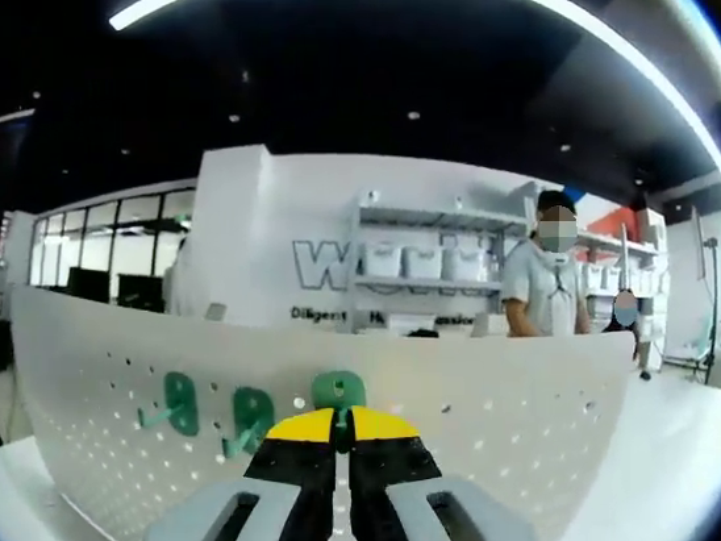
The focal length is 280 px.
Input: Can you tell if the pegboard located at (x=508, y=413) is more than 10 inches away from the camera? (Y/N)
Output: N
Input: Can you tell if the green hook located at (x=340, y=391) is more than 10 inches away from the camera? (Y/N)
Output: N
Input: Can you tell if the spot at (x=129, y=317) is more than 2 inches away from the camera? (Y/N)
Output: Y
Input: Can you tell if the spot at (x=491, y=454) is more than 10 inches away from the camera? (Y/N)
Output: N
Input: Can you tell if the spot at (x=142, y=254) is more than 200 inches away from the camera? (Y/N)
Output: N
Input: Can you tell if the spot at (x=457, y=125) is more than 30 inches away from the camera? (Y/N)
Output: Y
